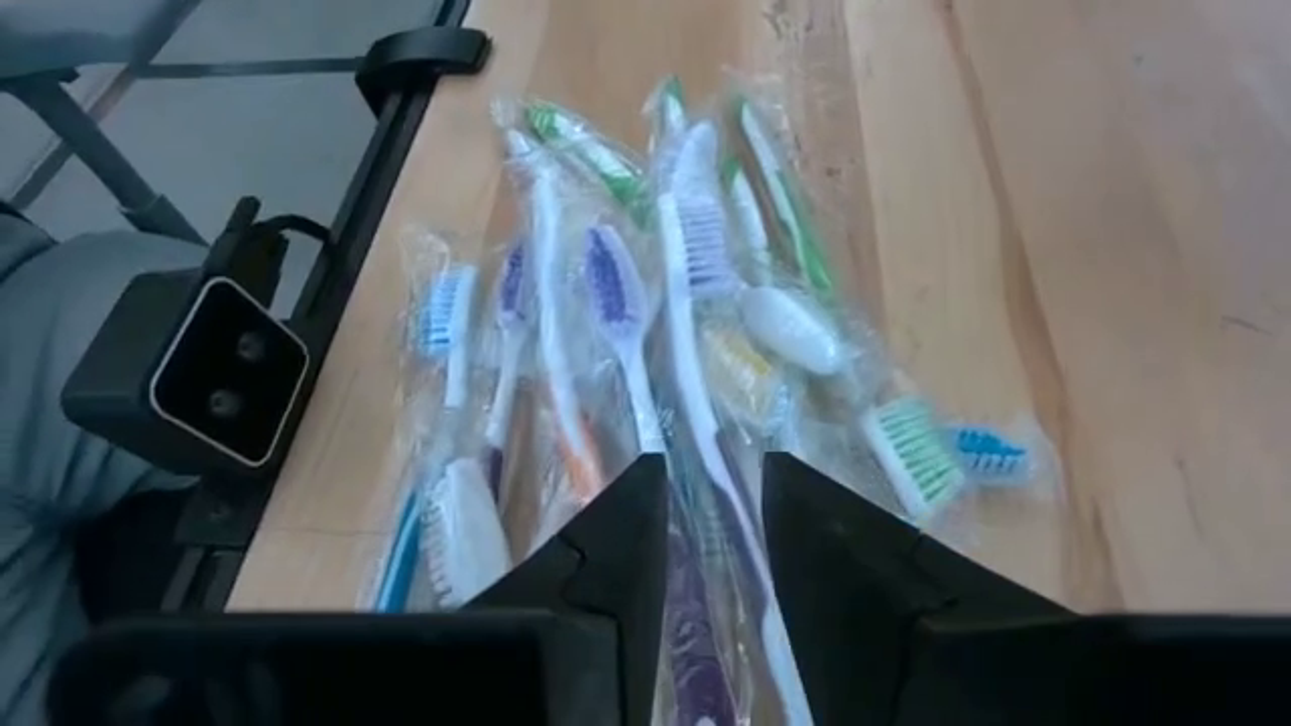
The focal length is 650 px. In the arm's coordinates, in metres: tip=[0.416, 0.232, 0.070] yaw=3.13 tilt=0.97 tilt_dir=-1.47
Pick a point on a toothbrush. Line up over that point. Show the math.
Toothbrush: at (513, 289)
Spot straight below the gripper: (729, 564)
Gap right in the picture ≈ -0.055 m
Gap up in the picture ≈ 0.074 m
Picture right, in the arm's axes = (cos(yaw), sin(yaw)) = (cos(3.13), sin(3.13)) = (-1.000, 0.012)
Picture up, in the arm's axes = (-sin(yaw), cos(yaw)) = (-0.012, -1.000)
Move = gap right · picture right + gap up · picture up = -0.055 · (-1.000, 0.012) + 0.074 · (-0.012, -1.000) = (0.054, -0.075) m
Target = tip + move = (0.416, 0.232) + (0.054, -0.075) = (0.470, 0.157) m
Length of the move = √(0.054² + (-0.075)²) = 0.092 m
Already lined up (within 0.02 m)? 0.092 ≥ 0.02, so no
